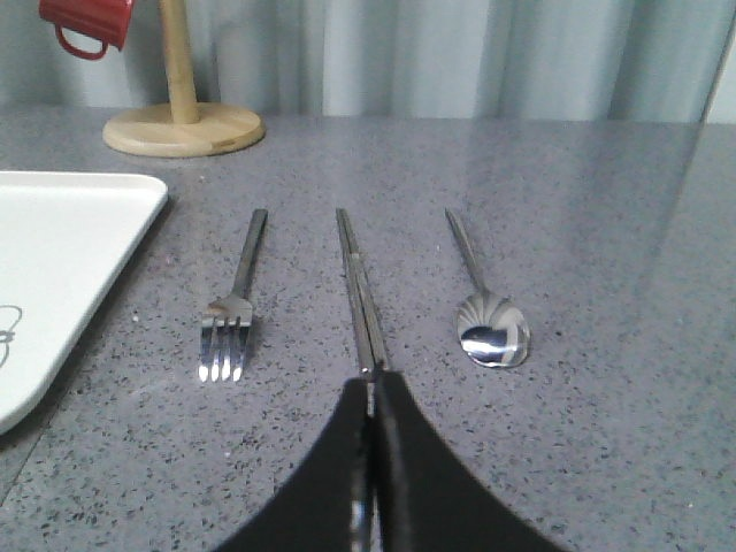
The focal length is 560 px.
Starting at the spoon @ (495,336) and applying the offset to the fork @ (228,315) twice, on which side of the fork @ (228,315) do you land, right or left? Left.
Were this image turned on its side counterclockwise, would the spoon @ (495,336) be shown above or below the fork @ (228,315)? Above.
